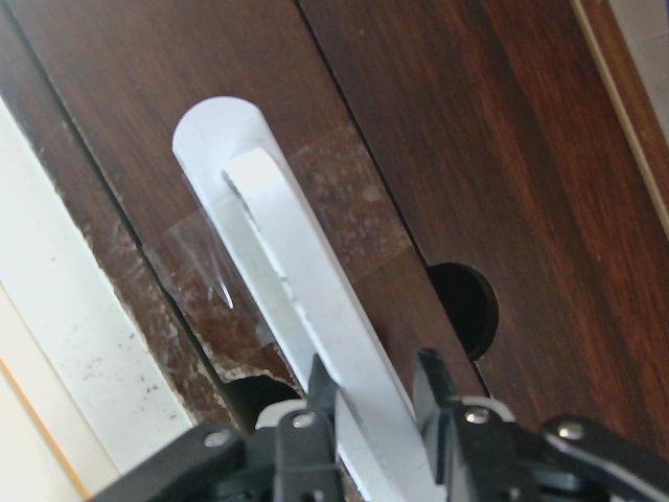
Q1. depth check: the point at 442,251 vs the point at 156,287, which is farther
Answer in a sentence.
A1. Given the point at 442,251 and the point at 156,287, the farther one from the lens is the point at 442,251.

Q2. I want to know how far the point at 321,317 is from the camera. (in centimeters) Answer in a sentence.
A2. From the viewpoint of this photo, the point at 321,317 is 12.9 cm away.

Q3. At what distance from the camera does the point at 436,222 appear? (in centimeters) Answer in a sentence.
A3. The point at 436,222 has a depth from the camera of 17.4 cm.

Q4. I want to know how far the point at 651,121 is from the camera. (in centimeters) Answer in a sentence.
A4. The distance between the camera and the point at 651,121 comes out to 19.1 cm.

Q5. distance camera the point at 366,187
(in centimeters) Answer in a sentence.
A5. From the viewpoint of this photo, the point at 366,187 is 16.7 cm away.

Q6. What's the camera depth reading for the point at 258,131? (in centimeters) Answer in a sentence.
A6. The camera depth at the point at 258,131 is 15.3 cm.

